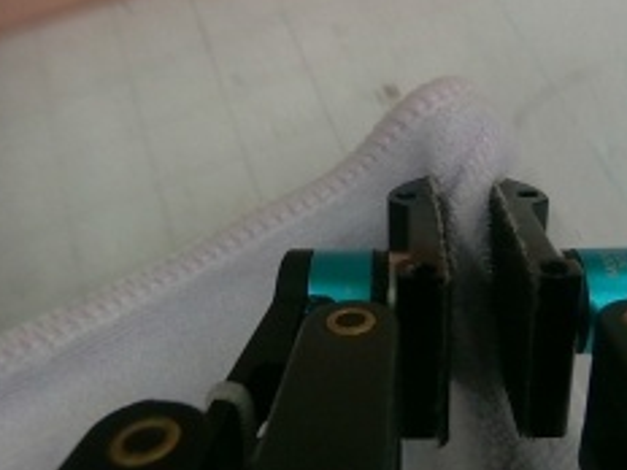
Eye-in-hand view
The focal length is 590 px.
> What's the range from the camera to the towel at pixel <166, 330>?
11.7 cm
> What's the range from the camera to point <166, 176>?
15.8 cm
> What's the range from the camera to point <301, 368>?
6.3 cm
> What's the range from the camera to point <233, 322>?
11.9 cm
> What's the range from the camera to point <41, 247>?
15.8 cm
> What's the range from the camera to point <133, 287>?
11.5 cm
